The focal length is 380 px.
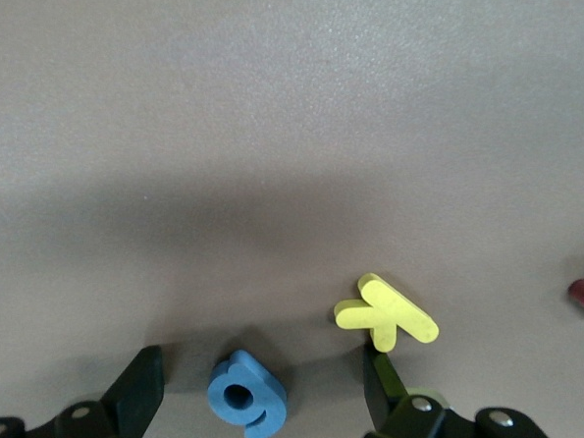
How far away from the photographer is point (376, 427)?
0.129 metres

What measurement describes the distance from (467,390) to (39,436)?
14.5 cm

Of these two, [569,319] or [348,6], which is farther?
[569,319]

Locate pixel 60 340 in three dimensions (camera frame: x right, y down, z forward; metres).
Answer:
(-0.088, 0.046, 0.142)

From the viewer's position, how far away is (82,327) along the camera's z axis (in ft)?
0.462

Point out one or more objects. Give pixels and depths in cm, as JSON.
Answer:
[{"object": "small blue foam letter", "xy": [245, 395], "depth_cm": 14.5}]

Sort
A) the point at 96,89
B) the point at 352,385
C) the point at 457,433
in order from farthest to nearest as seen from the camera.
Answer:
the point at 352,385 → the point at 96,89 → the point at 457,433

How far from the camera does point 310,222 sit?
133 millimetres

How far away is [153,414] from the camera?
13.9 centimetres

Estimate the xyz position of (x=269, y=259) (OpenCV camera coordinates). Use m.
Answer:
(-0.008, 0.015, 0.135)

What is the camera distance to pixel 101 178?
5.06 inches

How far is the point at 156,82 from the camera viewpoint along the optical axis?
0.122 meters

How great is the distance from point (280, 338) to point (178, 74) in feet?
0.325

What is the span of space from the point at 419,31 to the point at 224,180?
0.079 metres

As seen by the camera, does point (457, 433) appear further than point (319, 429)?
No

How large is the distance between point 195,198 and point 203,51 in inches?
1.88

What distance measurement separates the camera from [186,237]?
133mm

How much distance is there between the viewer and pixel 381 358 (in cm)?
13.7
